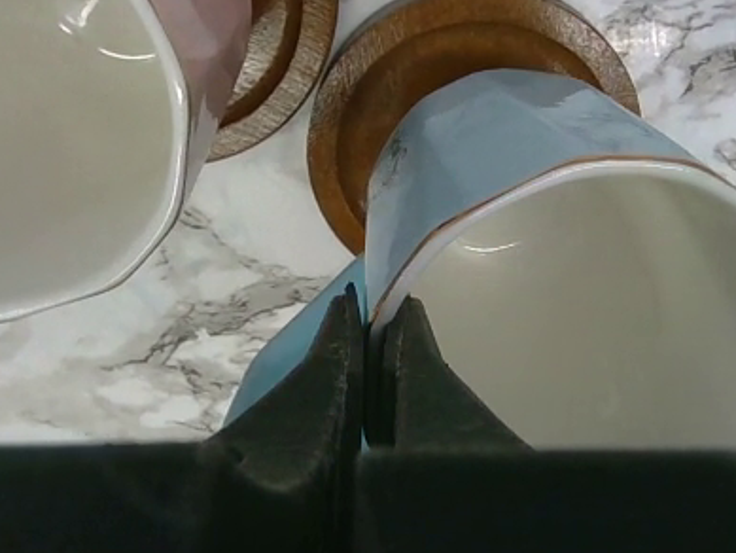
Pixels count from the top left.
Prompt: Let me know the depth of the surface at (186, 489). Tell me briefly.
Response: Approximately 3.7 centimetres.

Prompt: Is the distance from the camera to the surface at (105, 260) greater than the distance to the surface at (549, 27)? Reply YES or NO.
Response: NO

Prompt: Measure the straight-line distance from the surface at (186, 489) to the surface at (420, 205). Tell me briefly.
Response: Best guess: 11.3 centimetres.

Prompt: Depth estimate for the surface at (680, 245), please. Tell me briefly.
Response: I'd estimate 17.3 centimetres.

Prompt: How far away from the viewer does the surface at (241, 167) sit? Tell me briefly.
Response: I'd say 25.7 centimetres.

